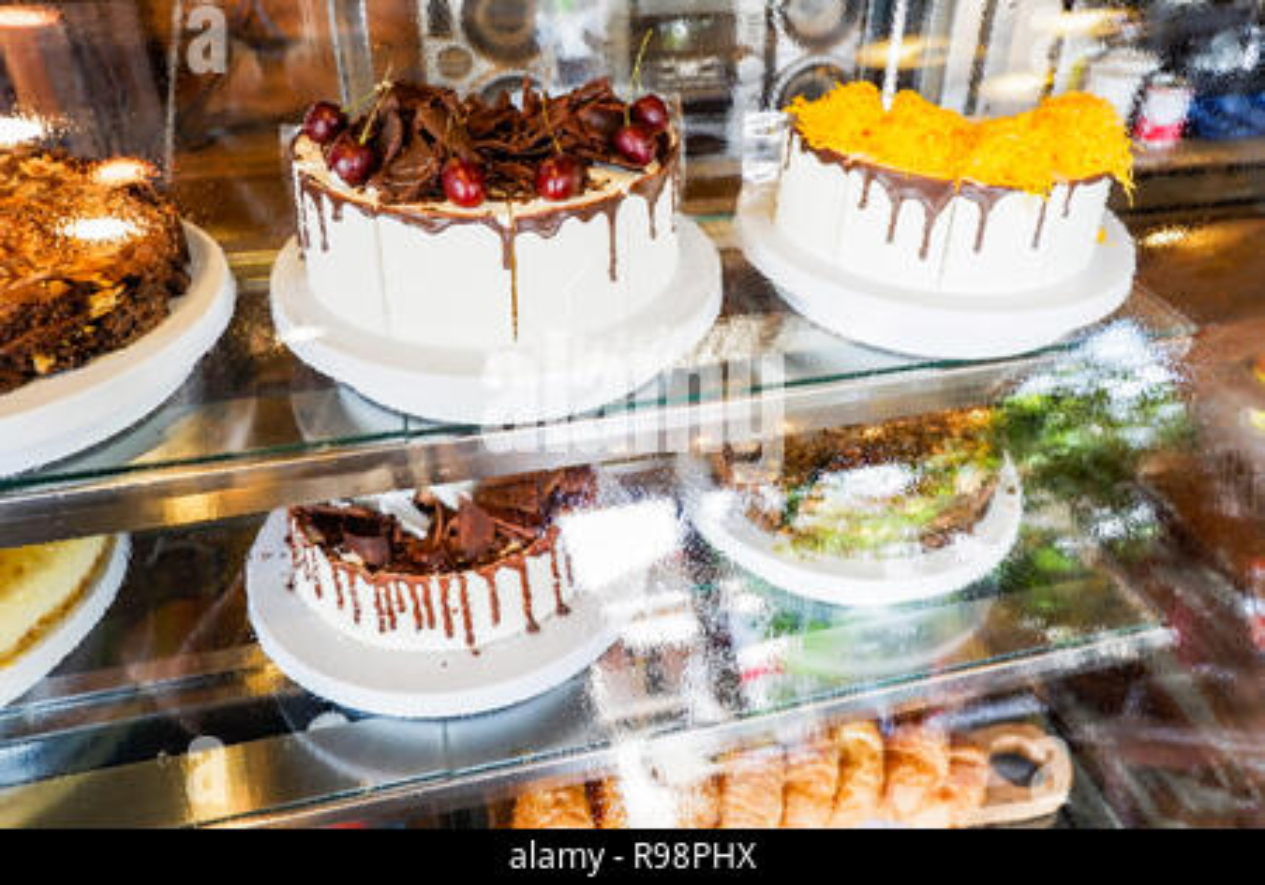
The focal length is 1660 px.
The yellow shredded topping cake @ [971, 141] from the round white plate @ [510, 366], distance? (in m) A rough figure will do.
0.4 m.
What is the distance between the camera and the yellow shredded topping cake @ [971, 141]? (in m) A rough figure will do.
1.2 m.
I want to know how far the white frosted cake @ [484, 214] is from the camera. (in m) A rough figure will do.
1.1 m.
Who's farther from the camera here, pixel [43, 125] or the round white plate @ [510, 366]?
Pixel [43, 125].
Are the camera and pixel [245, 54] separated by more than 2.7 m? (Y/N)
N.
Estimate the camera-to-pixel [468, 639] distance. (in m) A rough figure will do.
1.4 m.
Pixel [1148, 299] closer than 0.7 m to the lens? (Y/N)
N.
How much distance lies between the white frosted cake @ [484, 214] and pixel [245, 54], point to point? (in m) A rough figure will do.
0.4 m.
